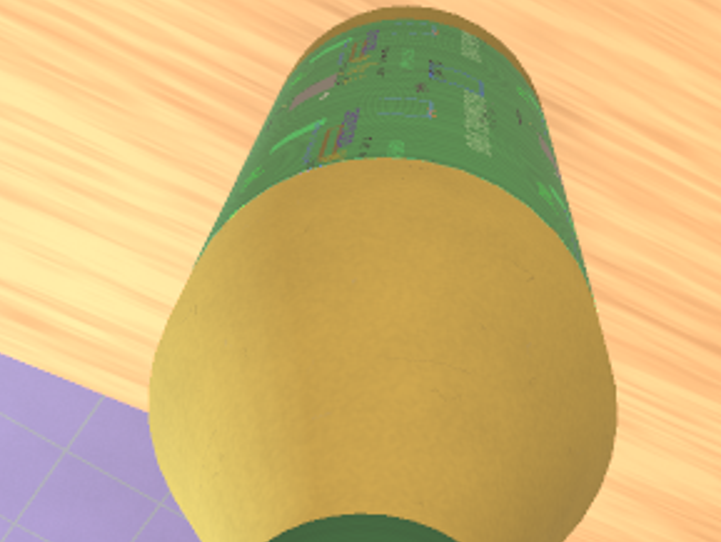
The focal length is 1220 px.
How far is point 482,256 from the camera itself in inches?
5.82

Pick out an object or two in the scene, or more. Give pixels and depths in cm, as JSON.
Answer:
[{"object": "bottle", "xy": [380, 425], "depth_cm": 12.9}]

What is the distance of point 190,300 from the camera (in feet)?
0.510

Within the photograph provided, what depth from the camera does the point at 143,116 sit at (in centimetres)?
28.5

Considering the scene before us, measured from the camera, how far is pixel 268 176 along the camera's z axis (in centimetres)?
17.8
